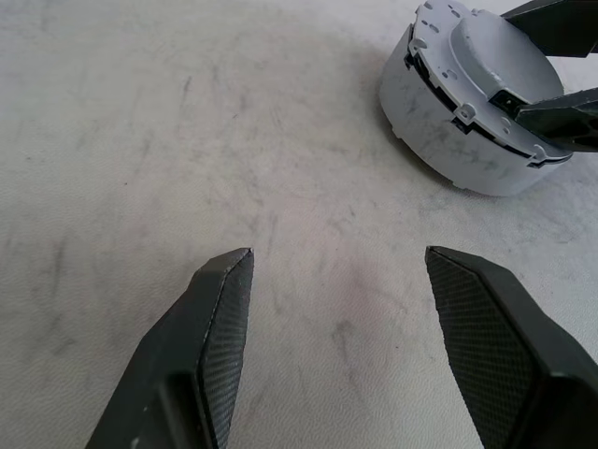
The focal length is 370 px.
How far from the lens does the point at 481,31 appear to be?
0.157 meters

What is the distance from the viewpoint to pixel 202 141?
0.133 m

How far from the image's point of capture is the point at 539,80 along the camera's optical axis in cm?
15.5

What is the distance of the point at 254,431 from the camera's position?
90 mm

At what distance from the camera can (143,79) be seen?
0.139 metres

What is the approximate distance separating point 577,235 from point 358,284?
0.442 feet

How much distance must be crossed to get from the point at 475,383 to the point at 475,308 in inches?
0.61

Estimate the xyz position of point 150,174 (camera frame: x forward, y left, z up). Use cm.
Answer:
(11.9, 4.9, 1.7)

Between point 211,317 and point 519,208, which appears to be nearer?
point 211,317

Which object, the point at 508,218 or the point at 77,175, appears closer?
the point at 77,175

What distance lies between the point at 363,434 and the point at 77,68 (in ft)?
0.504

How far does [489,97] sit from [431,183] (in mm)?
41

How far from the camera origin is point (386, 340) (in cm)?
11.6

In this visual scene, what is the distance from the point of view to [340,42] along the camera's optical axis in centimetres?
19.6

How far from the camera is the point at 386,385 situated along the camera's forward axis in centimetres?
10.8

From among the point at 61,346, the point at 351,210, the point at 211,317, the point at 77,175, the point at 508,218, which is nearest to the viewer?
the point at 211,317

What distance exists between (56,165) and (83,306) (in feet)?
0.154

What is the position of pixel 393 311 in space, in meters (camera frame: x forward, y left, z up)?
(0.123, -0.031, -0.029)

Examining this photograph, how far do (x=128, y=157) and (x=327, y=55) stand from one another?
11.6 centimetres

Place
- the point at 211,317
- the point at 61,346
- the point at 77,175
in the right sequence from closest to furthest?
the point at 211,317
the point at 61,346
the point at 77,175

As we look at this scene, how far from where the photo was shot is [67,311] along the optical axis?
0.092 metres

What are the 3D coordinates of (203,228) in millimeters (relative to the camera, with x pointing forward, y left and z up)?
(116, 30, -1)
